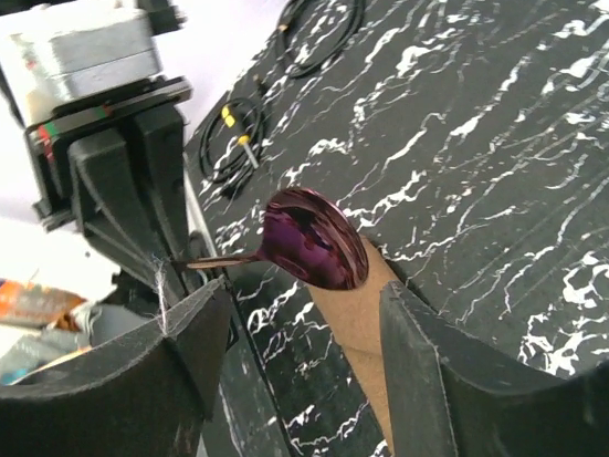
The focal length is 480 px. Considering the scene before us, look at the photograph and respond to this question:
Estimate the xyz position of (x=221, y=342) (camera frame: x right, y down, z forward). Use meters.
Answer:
(-0.022, 0.031, 0.130)

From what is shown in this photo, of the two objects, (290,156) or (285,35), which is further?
(285,35)

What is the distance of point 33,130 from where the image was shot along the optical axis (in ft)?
0.715

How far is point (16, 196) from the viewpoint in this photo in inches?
30.90

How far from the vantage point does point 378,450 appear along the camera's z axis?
437 mm

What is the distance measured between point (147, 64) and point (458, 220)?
335mm

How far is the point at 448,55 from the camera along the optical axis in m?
0.507

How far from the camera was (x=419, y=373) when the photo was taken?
8.3cm

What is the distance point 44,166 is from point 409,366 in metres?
0.214

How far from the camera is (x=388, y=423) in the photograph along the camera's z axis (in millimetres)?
418

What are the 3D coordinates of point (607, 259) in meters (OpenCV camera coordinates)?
(0.232, 0.024, 0.354)

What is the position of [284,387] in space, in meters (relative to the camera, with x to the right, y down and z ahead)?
(-0.022, 0.177, 0.532)

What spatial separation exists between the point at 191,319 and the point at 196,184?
0.681m

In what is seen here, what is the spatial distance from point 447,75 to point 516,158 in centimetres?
13.0

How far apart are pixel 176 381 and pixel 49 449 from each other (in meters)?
0.039

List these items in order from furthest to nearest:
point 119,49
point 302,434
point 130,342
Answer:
point 302,434 → point 119,49 → point 130,342

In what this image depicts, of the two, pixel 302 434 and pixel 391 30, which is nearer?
pixel 302 434

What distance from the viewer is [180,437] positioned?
93mm

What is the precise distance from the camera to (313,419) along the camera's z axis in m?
0.495

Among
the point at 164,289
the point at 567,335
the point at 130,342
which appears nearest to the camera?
the point at 130,342

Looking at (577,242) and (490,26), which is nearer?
(577,242)

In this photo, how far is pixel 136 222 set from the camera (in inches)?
9.93

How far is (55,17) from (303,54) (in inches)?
21.07
